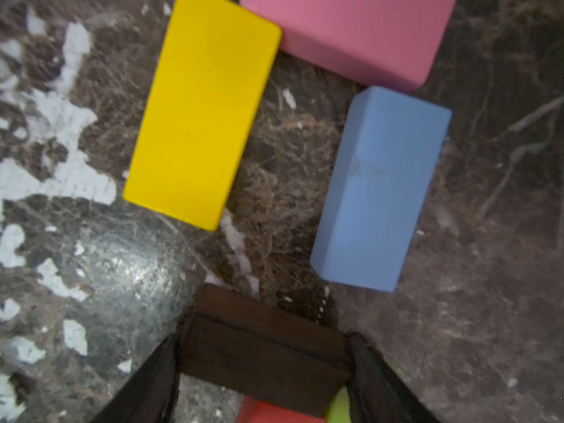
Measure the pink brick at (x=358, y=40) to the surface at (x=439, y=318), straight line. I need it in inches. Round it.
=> 4
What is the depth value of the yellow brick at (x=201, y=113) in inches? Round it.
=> 3
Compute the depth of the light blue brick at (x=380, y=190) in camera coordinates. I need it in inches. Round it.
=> 3
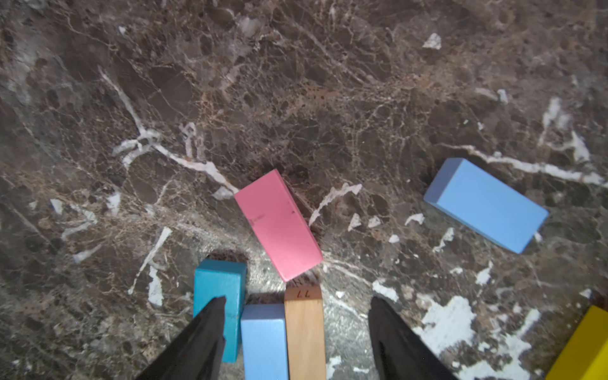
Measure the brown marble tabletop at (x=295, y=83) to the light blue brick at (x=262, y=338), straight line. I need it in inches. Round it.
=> 6
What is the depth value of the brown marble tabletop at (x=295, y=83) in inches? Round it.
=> 5
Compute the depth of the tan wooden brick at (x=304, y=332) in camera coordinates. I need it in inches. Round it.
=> 5
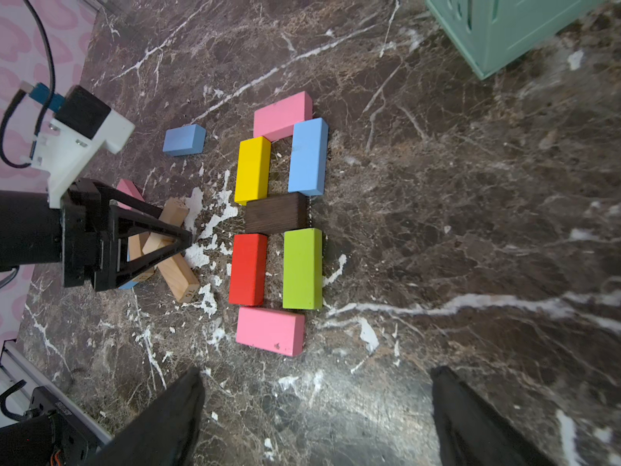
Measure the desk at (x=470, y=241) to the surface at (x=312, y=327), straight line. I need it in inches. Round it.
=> 5
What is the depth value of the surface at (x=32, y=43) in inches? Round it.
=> 22
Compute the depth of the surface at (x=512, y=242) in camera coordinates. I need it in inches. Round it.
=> 6
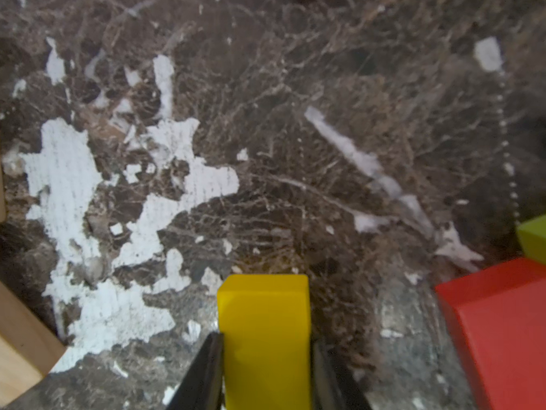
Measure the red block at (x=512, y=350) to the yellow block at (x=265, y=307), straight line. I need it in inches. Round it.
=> 3
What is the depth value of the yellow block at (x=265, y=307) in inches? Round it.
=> 3
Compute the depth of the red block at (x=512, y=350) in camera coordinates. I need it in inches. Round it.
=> 3
